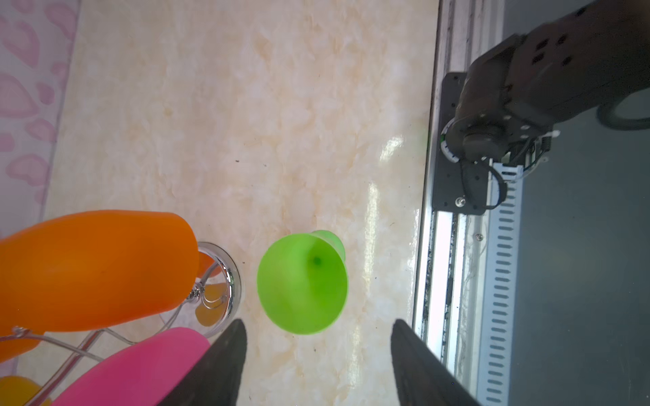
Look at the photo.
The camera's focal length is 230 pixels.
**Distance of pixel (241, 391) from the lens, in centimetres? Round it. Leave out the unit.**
37

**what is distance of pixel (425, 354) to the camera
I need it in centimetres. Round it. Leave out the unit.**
7

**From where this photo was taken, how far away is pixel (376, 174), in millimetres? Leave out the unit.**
361

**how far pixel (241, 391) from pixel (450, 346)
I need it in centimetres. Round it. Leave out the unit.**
33

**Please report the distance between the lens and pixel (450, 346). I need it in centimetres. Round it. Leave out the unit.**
33

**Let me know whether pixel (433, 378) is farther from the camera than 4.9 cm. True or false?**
true

